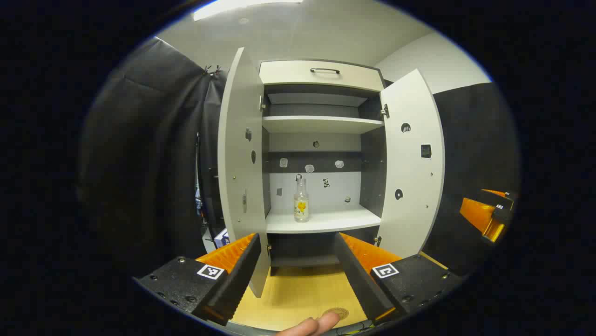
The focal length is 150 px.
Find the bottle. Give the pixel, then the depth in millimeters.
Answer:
(301,200), 553 millimeters

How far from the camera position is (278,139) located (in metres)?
0.731

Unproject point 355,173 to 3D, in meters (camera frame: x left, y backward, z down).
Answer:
(-0.305, -0.745, 0.019)

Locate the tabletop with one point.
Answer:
(298, 289)

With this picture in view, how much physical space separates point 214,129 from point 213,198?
45.1cm

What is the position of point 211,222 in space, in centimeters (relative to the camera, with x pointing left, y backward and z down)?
(52.1, -74.2, 35.8)

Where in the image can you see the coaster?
(344,312)

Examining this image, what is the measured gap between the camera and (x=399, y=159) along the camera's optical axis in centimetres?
40.2

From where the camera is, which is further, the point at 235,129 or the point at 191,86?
the point at 191,86

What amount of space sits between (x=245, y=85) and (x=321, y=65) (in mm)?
365

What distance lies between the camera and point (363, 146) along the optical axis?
70.3 centimetres

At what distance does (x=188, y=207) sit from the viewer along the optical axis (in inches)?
25.15

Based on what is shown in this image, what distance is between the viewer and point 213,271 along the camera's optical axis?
0.061 meters

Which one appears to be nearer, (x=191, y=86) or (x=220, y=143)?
(x=220, y=143)

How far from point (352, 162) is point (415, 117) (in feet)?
1.512

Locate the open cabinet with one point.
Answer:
(321,75)

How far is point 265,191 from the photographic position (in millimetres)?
596

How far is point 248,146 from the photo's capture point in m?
0.341

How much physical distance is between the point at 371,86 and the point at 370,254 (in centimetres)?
62.4

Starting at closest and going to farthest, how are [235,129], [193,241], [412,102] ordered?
[235,129] → [412,102] → [193,241]

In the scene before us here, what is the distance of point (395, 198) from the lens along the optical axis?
41.8 centimetres
